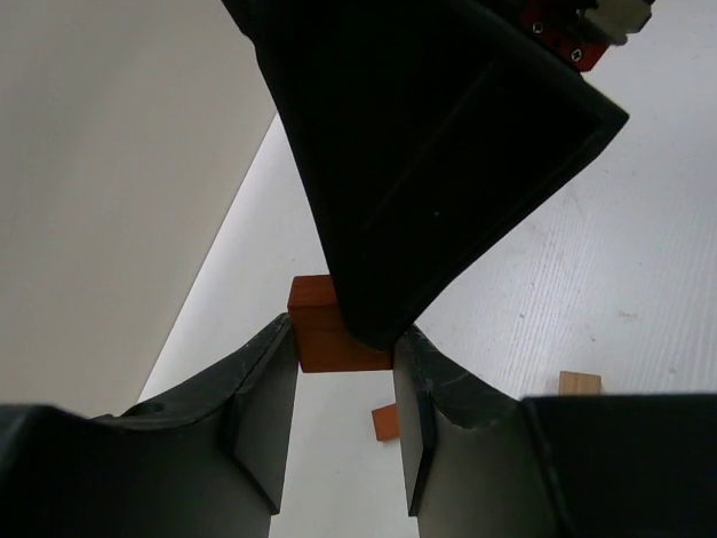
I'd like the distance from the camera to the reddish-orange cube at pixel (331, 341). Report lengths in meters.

0.137

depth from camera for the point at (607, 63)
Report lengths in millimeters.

475

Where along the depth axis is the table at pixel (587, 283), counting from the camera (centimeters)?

40.2

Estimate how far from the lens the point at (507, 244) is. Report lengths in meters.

0.453

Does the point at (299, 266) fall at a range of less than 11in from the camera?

No

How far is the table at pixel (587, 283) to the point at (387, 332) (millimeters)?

343

